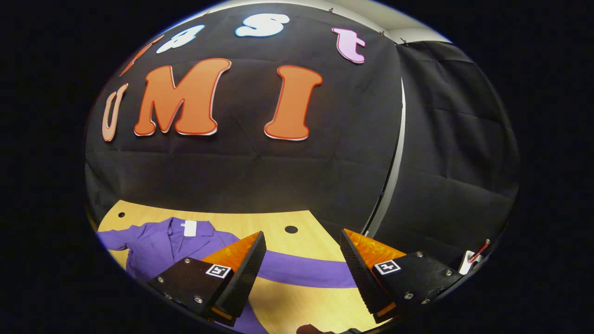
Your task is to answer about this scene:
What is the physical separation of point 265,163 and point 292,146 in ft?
0.397

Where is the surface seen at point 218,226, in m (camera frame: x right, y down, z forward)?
(-0.309, 0.241, 0.485)

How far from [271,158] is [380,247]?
0.485 m

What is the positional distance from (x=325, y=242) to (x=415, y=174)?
589 mm

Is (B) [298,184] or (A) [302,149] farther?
(B) [298,184]

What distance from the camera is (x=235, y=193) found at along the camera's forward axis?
55.3 cm

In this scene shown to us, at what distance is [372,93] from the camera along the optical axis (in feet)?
1.742

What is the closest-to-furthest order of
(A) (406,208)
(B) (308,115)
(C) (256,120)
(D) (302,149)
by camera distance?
(C) (256,120) → (B) (308,115) → (D) (302,149) → (A) (406,208)

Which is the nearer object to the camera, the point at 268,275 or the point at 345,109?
the point at 268,275

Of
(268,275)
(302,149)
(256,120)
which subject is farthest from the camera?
(302,149)

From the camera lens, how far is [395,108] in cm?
59.0

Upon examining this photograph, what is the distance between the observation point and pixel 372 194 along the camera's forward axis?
0.771m

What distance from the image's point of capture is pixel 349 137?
0.591 meters

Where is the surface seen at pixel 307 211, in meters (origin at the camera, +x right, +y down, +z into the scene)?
(0.051, 0.225, 0.717)

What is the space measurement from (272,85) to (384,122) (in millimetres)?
551

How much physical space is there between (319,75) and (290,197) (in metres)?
0.580

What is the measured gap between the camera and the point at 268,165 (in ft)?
1.781

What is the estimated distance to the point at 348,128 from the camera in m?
0.572

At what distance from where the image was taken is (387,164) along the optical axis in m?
0.722

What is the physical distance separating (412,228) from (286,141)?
0.816 meters

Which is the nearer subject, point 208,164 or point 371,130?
point 208,164

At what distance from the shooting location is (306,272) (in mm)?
321

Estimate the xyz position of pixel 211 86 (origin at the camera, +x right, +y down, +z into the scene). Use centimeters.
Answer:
(-26.6, -29.8, 33.1)
